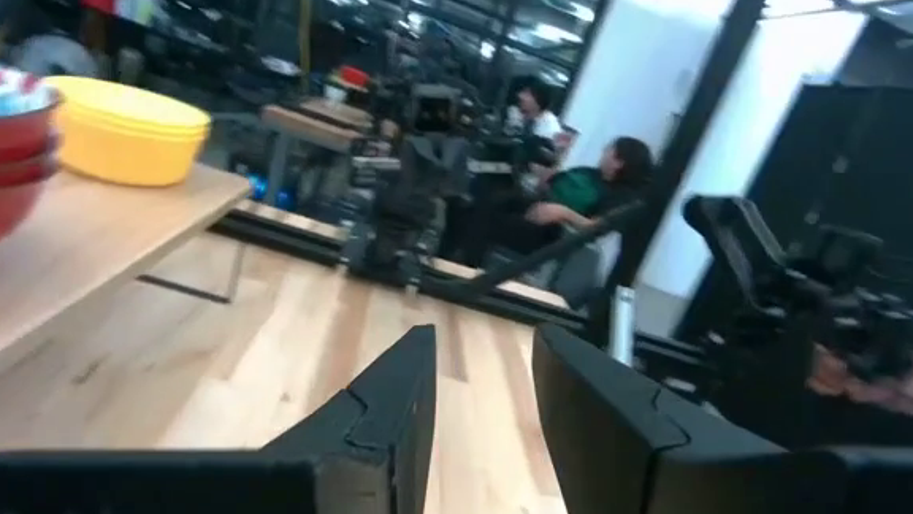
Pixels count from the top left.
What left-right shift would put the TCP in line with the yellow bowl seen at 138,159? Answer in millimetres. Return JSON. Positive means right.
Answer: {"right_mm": -247}
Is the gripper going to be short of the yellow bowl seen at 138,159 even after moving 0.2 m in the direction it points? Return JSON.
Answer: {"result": true}
